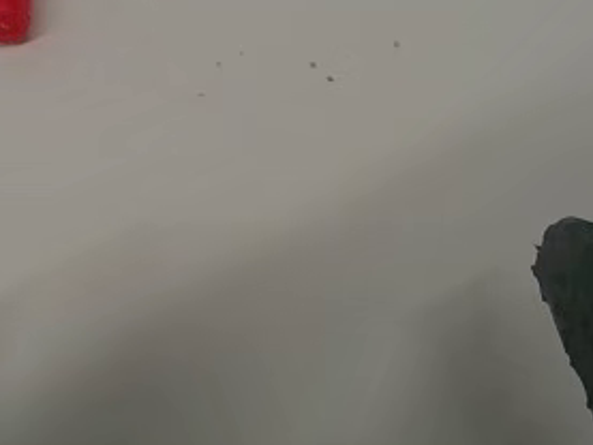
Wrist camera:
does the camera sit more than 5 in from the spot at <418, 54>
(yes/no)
yes
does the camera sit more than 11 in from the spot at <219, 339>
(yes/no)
no
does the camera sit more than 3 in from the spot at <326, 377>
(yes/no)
yes
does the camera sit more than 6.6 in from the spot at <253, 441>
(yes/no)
no
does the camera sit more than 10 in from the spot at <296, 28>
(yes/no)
no
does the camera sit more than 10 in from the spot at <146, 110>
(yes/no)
no
